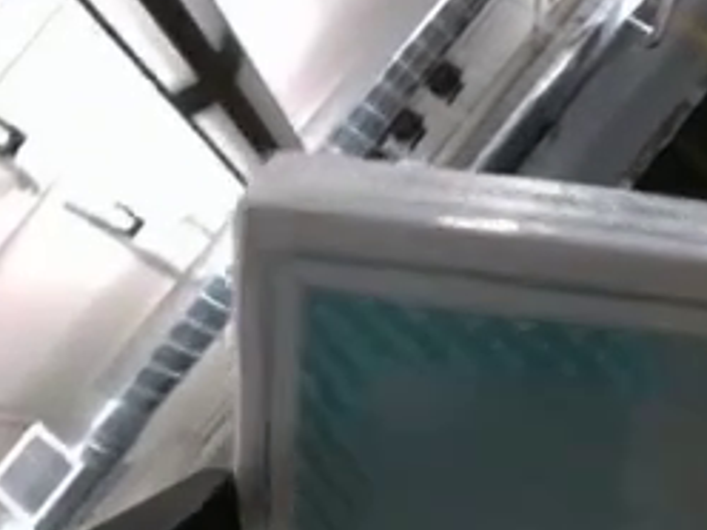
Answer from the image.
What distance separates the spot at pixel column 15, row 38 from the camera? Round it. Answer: 2.8 metres
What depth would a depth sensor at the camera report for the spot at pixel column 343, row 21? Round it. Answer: 3.9 metres
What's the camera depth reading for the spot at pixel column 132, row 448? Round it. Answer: 3.9 metres
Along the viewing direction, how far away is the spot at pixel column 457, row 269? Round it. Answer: 0.1 metres
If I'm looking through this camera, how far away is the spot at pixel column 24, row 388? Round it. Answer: 3.7 metres
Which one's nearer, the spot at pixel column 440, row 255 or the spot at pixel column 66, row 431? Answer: the spot at pixel column 440, row 255
